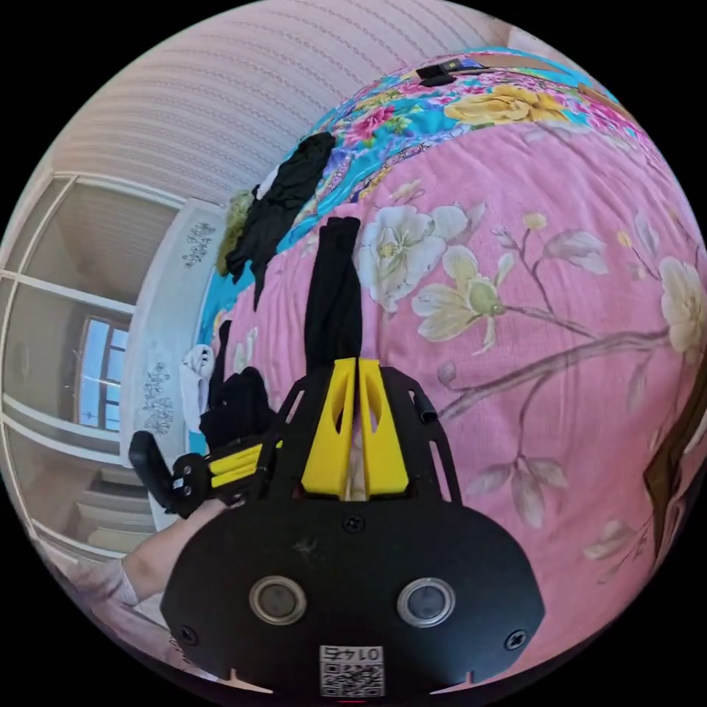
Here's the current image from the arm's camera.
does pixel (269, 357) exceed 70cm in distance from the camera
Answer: no
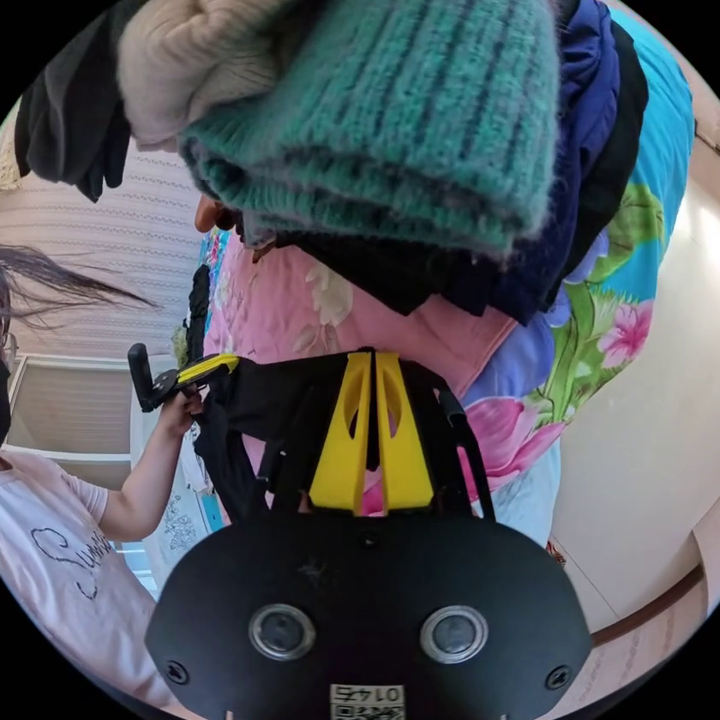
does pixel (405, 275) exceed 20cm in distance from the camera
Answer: no
